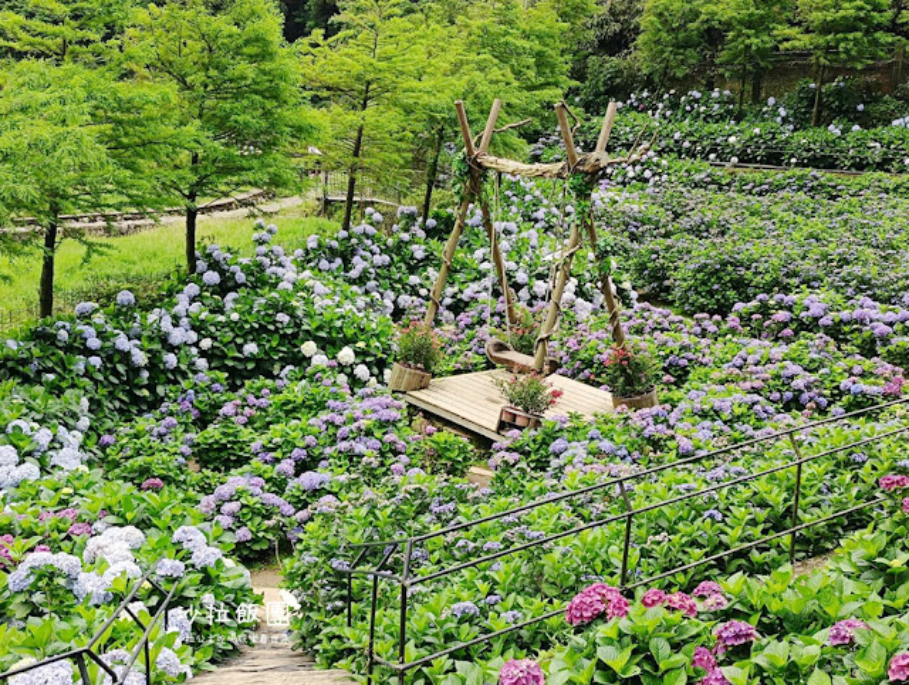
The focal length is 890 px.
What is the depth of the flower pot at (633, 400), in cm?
731.2
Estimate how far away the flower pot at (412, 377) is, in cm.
779.3
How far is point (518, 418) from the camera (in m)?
6.906
